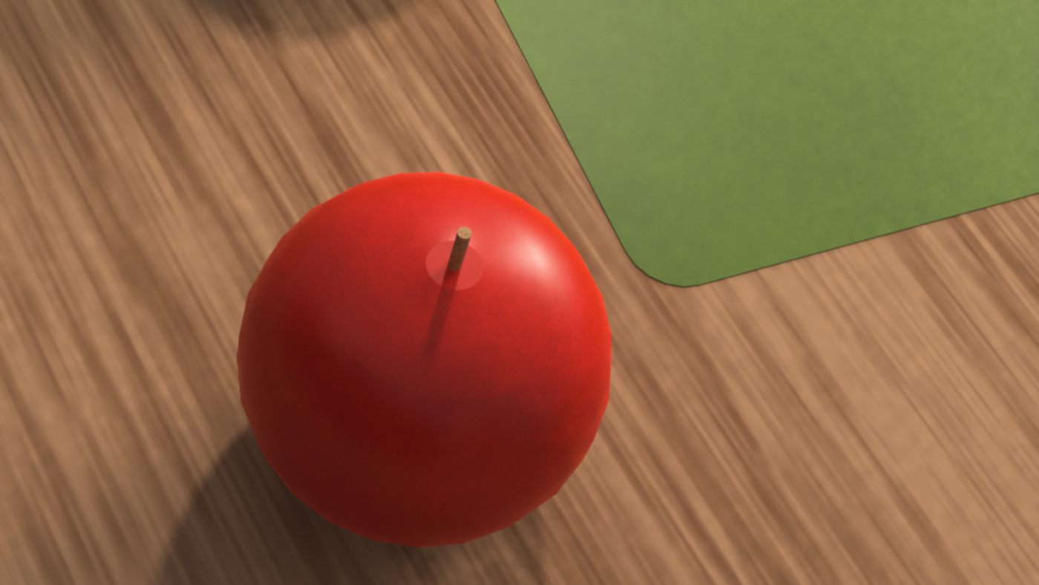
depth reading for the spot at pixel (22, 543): 298mm.
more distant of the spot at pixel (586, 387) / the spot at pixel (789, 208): The spot at pixel (789, 208).
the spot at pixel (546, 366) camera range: 273mm.
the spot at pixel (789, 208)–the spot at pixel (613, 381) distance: 71mm.
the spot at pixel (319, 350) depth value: 269mm.
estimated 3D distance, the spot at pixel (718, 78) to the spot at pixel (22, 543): 206mm.
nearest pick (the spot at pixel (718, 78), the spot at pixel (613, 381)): The spot at pixel (613, 381).
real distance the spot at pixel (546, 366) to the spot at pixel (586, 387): 12mm.
